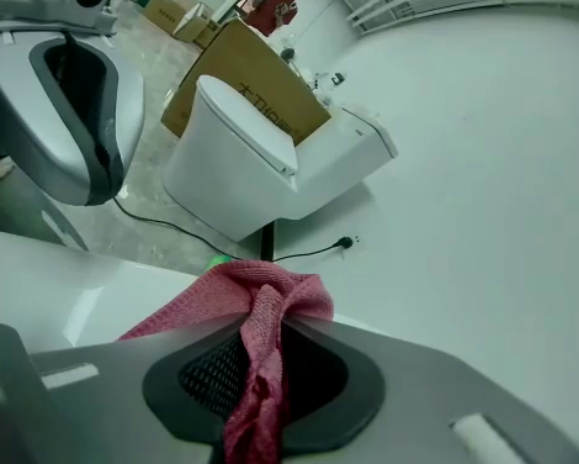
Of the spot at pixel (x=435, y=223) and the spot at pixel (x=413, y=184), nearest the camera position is the spot at pixel (x=435, y=223).
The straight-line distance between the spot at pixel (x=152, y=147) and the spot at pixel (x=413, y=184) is forty-two inches.
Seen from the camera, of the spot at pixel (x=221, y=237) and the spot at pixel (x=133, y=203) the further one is the spot at pixel (x=221, y=237).
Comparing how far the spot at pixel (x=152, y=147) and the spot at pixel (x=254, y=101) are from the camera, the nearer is the spot at pixel (x=152, y=147).
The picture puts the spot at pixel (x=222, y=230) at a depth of thirty inches.
